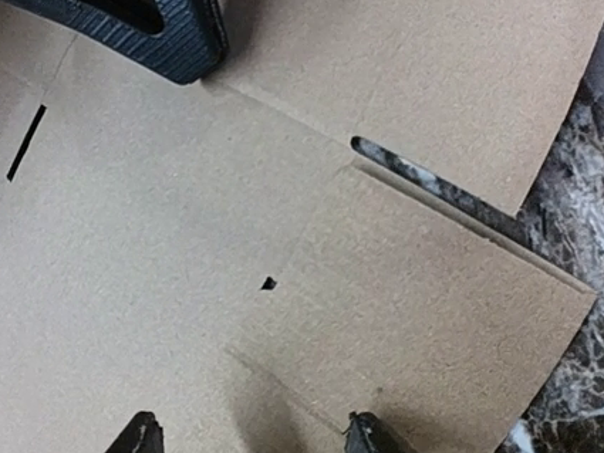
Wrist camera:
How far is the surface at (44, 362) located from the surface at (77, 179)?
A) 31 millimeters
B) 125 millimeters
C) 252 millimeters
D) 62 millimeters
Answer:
D
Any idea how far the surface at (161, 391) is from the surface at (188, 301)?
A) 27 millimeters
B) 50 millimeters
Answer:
A
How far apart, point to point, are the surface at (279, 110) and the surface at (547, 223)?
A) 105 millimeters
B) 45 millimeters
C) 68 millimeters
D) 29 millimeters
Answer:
C
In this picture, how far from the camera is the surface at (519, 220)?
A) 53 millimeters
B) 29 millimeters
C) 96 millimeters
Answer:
C
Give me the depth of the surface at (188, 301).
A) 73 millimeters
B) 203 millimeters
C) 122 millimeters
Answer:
C
